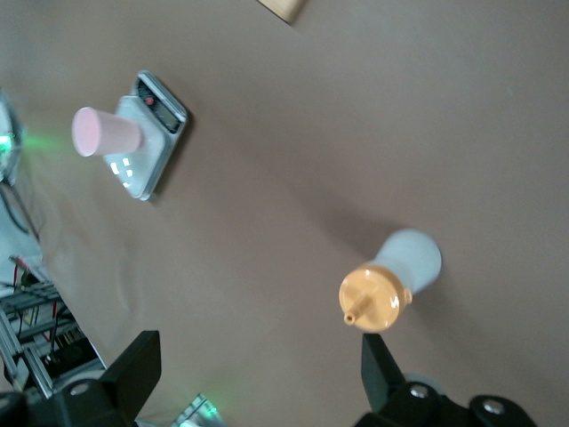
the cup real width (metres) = 0.065
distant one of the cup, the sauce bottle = cup
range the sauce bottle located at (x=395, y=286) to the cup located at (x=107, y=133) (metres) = 0.493
